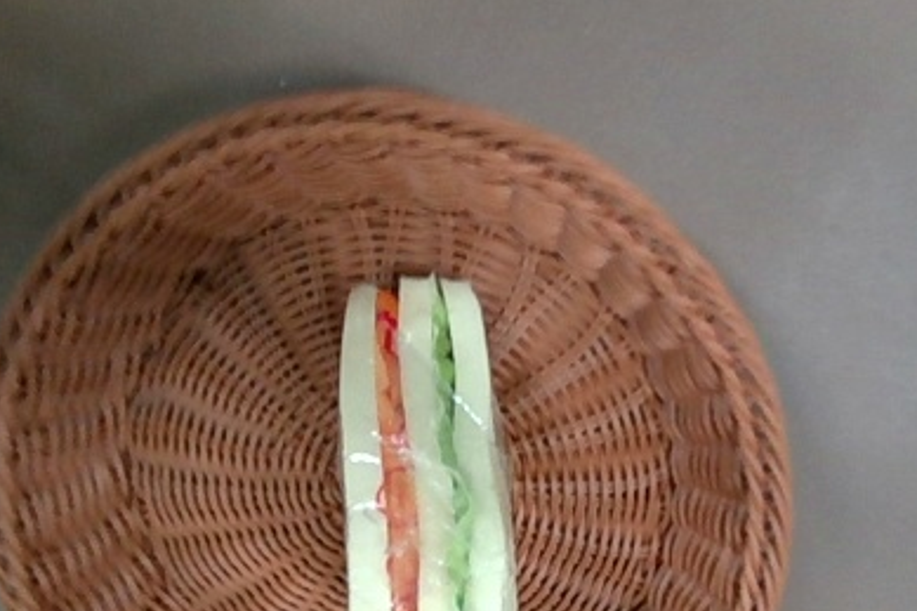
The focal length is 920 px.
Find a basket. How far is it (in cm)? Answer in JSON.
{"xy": [159, 423], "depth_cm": 35.6}
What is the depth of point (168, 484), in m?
0.362
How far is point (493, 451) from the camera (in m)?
0.295
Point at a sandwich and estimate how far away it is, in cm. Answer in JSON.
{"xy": [430, 569], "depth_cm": 26.6}
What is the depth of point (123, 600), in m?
0.362
